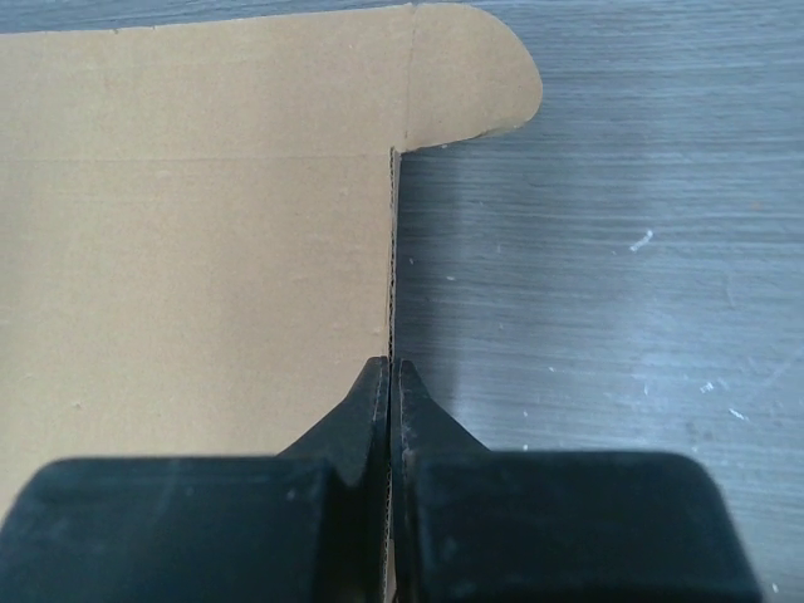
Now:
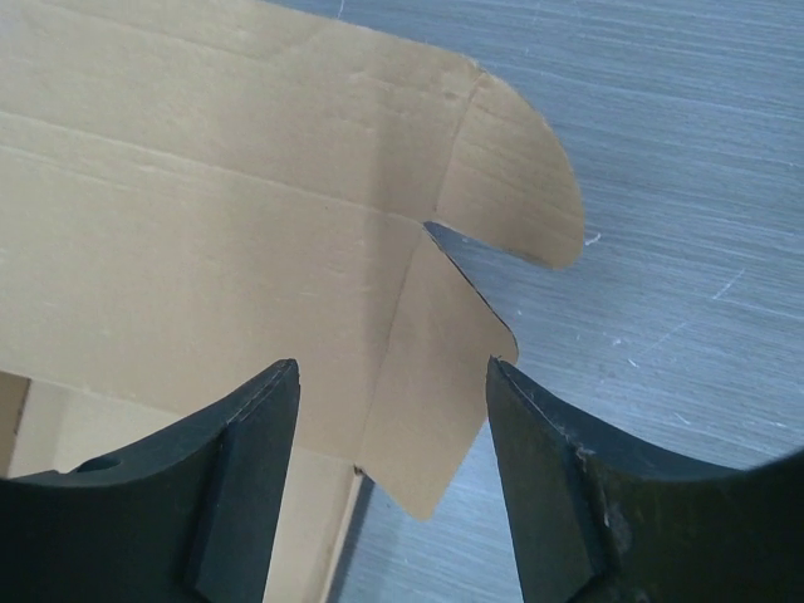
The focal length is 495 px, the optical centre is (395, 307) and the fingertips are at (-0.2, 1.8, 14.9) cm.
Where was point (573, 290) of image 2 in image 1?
[624, 322]
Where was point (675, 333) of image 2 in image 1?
[798, 360]
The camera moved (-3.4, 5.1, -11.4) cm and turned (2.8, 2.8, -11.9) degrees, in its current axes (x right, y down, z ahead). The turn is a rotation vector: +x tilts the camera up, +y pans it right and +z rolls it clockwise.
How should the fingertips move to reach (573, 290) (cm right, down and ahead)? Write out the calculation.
Match in image 1: (624, 322)
Lens distortion: small
With the camera's turn undone = (624, 322) rotated by (-2.8, -2.8, 11.9) degrees = (586, 389)
Shift in y = 389 − 290 = 99 px
Pixels from centre = 389 − 307 = 82 px
Depth = (focal length × move down − pixels from centre × move ahead) / shift = (495 × 5.1 − 82 × (-11.4)) / 99 = (2524.5 − (-934.8)) / 99 = 3459.3 / 99 = 34.9 cm
Right of the camera = (x − centre x) × depth / focal length = (573 − 395) × 34.9 / 495 = 12.5 cm
Down from the camera = (y − centre y) × depth / focal length = (290 − 307) × 34.9 / 495 = -1.2 cm
From the fingertips = (right, down, depth) − fingertips = (12.5, -1.2, 34.9) − (-0.2, 1.8, 14.9) = (12.7, -3.0, 20.0) cm
Between the fingers? no
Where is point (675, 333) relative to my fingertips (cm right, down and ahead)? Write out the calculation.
Match in image 1: (798, 360)
Lens distortion: small
With the camera's turn undone = (798, 360) rotated by (-2.8, -2.8, 11.9) degrees = (742, 460)
Shift in y = 460 − 333 = 127 px
Pixels from centre = 460 − 307 = 153 px
Depth = (focal length × move down − pixels from centre × move ahead) / shift = (495 × 5.1 − 153 × (-11.4)) / 127 = (2524.5 − (-1744.2)) / 127 = 4268.7 / 127 = 33.6 cm
Right of the camera ≈ 19.2 cm
Down from the camera ≈ 1.8 cm
From the fingertips = (right, down, depth) − fingertips = (19.2, 1.8, 33.6) − (-0.2, 1.8, 14.9) = (19.4, 0.0, 18.7) cm
Between the fingers? no
